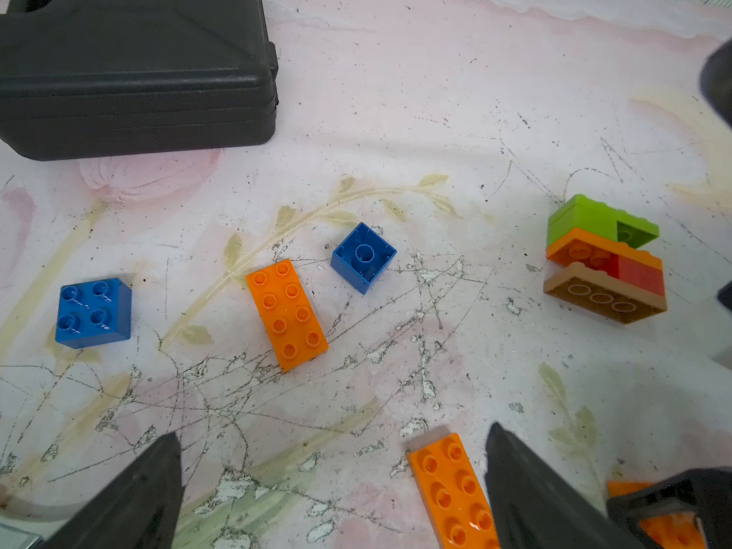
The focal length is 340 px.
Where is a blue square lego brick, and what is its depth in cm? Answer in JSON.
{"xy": [94, 303], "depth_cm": 19.8}
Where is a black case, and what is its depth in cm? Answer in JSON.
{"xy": [124, 60], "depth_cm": 21.6}
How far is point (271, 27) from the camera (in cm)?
34.7
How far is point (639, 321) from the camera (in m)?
0.253
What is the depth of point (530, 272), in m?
0.261
